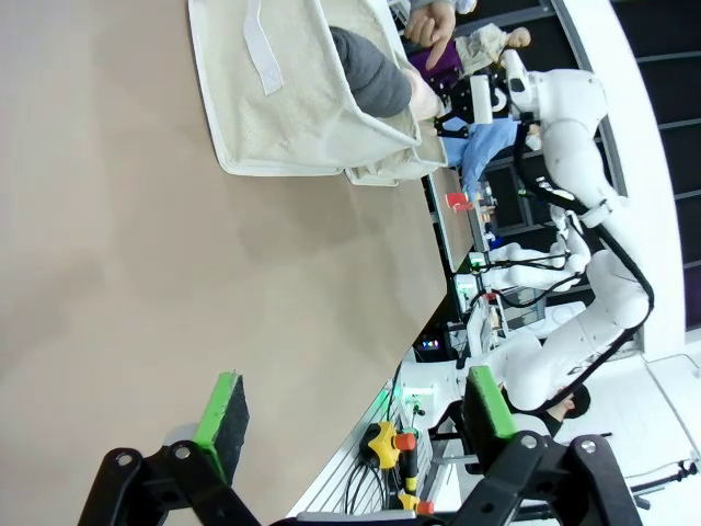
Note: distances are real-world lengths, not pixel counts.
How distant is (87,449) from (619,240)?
0.792m

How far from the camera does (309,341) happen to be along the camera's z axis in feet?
1.407

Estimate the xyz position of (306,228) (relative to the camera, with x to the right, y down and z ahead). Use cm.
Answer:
(-5.2, -4.8, 47.1)

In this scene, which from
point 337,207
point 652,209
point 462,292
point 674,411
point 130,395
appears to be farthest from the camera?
point 652,209

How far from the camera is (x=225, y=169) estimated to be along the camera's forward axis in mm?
350

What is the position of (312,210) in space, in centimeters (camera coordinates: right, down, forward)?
(-4.7, -7.3, 49.5)

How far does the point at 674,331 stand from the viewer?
308.1 cm

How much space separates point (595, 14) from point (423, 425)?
4607 millimetres

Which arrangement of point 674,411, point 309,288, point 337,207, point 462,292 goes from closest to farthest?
point 309,288, point 337,207, point 462,292, point 674,411

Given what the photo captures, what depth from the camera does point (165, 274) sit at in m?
0.268

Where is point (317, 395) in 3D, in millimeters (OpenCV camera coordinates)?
(-36, 137, 419)

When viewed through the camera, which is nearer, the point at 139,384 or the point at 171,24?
the point at 139,384

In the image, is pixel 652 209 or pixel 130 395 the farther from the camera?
pixel 652 209

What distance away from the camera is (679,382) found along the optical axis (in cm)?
262.9

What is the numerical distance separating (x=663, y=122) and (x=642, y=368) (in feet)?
8.299

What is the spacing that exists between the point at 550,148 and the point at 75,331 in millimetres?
696

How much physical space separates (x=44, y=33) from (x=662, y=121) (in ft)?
15.145

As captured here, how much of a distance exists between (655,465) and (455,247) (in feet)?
7.315

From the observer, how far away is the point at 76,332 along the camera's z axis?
0.194 m

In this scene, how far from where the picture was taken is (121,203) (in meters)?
0.240

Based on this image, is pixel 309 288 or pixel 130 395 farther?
pixel 309 288

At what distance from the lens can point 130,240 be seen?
0.244 meters

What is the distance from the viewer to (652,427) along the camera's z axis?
7.727 ft
